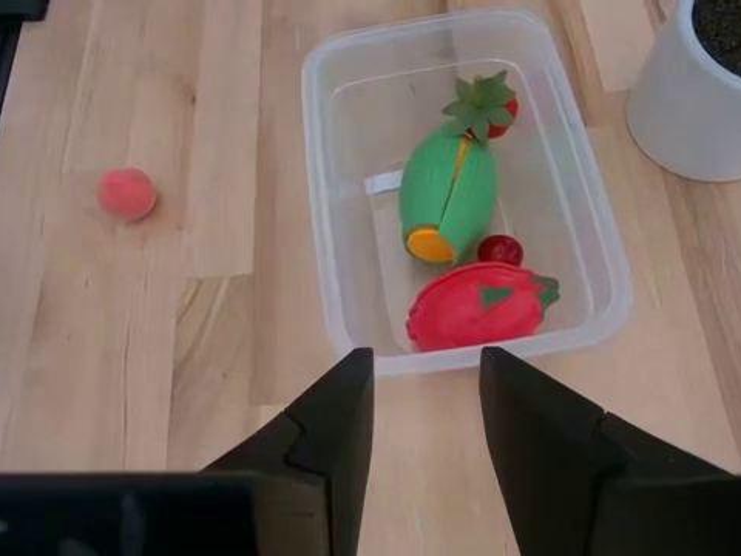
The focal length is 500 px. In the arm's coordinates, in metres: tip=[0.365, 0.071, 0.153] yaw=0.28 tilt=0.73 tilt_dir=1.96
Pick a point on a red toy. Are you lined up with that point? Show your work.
Red toy: pixel (480, 306)
Spot straight below the gripper: (439, 430)
Error right in the picture ≈ 0.021 m
Error up in the picture ≈ 0.051 m
Picture right, in the arm's axes = (cos(yaw), sin(yaw)) = (cos(0.28), sin(0.28)) = (0.961, 0.276)
Picture up, in the arm's axes = (-sin(yaw), cos(yaw)) = (-0.276, 0.961)
Move = error right × picture right + error up × picture up = 0.021 × (0.961, 0.276) + 0.051 × (-0.276, 0.961) = (0.006, 0.055) m
New position = tip + move = (0.365, 0.071) + (0.006, 0.055) = (0.371, 0.126) m
Distance to move = √(0.006² + 0.055²) = 0.055 m
Lined up (within 0.02 m)? 0.055 ≥ 0.02, so no
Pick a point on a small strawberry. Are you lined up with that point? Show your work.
Small strawberry: pixel (480, 110)
Spot straight below the gripper: (439, 430)
Error right in the picture ≈ 0.027 m
Error up in the picture ≈ 0.159 m
Picture right, in the arm's axes = (cos(yaw), sin(yaw)) = (cos(0.28), sin(0.28)) = (0.961, 0.276)
Picture up, in the arm's axes = (-sin(yaw), cos(yaw)) = (-0.276, 0.961)
Move = error right × picture right + error up × picture up = 0.027 × (0.961, 0.276) + 0.159 × (-0.276, 0.961) = (-0.018, 0.160) m
New position = tip + move = (0.365, 0.071) + (-0.018, 0.160) = (0.347, 0.231) m
Distance to move = √((-0.018)² + 0.160²) = 0.161 m
Lined up (within 0.02 m)? 0.161 ≥ 0.02, so no
